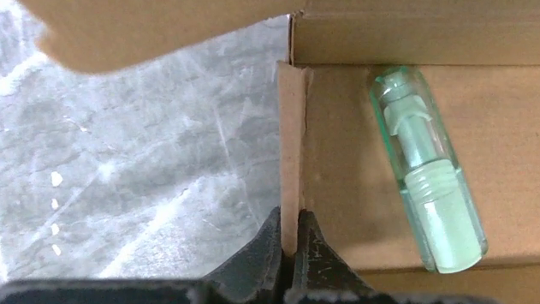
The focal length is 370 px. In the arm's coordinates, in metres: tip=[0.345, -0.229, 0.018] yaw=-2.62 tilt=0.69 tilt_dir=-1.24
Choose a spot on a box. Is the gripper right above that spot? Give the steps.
Box: pixel (538, 42)
Spot straight below the gripper: (296, 214)
Gap right in the picture: about 0.077 m
Gap up in the picture: about 0.066 m
Picture right, in the arm's axes = (cos(yaw), sin(yaw)) = (cos(-2.62), sin(-2.62)) = (-0.867, -0.498)
Picture up, in the arm's axes = (-sin(yaw), cos(yaw)) = (0.498, -0.867)
Move = gap right * picture right + gap up * picture up = 0.077 * (-0.867, -0.498) + 0.066 * (0.498, -0.867) = (-0.034, -0.096) m
New position = tip + move = (0.345, -0.229) + (-0.034, -0.096) = (0.311, -0.325) m
Length of the move = sqrt((-0.034)^2 + (-0.096)^2) = 0.102 m
Lined up (within 0.02 m)? 0.102 >= 0.02, so no
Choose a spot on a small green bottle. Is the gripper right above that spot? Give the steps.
Small green bottle: pixel (442, 216)
Spot straight below the gripper: (296, 214)
Gap right in the picture: about 0.054 m
Gap up in the picture: about 0.004 m
Picture right, in the arm's axes = (cos(yaw), sin(yaw)) = (cos(-2.62), sin(-2.62)) = (-0.867, -0.498)
Picture up, in the arm's axes = (-sin(yaw), cos(yaw)) = (0.498, -0.867)
Move = gap right * picture right + gap up * picture up = 0.054 * (-0.867, -0.498) + 0.004 * (0.498, -0.867) = (-0.045, -0.030) m
New position = tip + move = (0.345, -0.229) + (-0.045, -0.030) = (0.300, -0.259) m
Length of the move = sqrt((-0.045)^2 + (-0.030)^2) = 0.054 m
Lined up (within 0.02 m)? 0.054 >= 0.02, so no
